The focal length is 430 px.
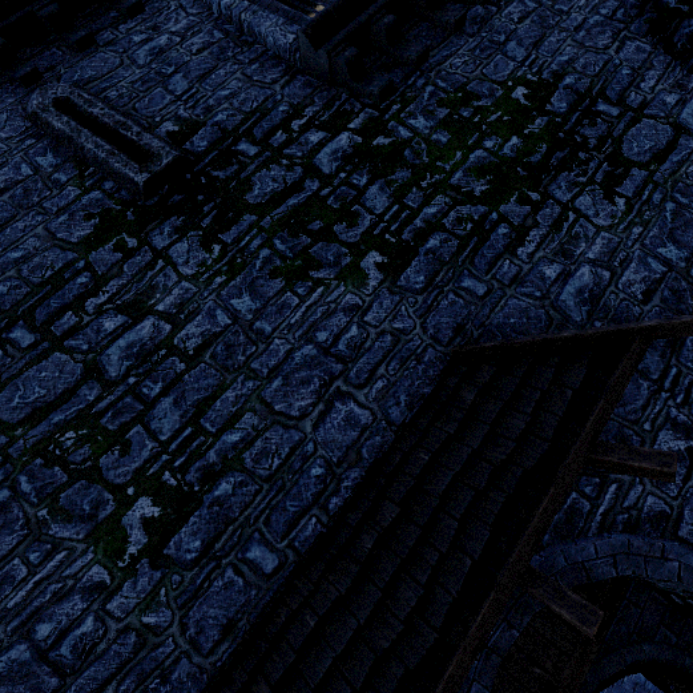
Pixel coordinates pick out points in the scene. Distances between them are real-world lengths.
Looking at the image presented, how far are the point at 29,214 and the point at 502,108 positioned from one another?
250 inches

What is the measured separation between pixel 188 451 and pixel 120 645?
64.0 inches

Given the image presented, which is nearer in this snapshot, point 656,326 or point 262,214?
point 656,326

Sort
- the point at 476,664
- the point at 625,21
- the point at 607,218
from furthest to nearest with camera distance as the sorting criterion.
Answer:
1. the point at 625,21
2. the point at 607,218
3. the point at 476,664

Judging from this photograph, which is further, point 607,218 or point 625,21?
point 625,21

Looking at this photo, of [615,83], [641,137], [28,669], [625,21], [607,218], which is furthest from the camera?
[625,21]

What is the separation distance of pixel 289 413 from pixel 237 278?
5.68ft

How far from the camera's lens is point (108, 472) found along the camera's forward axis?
13.6 feet

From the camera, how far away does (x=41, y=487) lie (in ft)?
13.5

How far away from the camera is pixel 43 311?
4.87m

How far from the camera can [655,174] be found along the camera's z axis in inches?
209

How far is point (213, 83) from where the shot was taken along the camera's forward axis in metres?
6.27

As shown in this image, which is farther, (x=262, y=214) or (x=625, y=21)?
(x=625, y=21)

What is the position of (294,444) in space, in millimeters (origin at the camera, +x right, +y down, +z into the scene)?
(-505, 964, 4178)

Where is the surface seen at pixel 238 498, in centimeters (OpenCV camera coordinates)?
(-101, 142, 401)

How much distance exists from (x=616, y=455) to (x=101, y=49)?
8653mm

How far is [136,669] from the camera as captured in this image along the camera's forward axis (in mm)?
3517

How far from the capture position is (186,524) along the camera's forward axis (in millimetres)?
3933

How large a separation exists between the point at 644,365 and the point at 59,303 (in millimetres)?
6412

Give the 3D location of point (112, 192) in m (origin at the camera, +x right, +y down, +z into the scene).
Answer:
(-2.99, -1.98, 5.52)

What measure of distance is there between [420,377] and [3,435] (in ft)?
13.9

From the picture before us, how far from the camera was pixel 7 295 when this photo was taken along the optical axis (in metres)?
4.97

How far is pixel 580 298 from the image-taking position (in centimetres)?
468
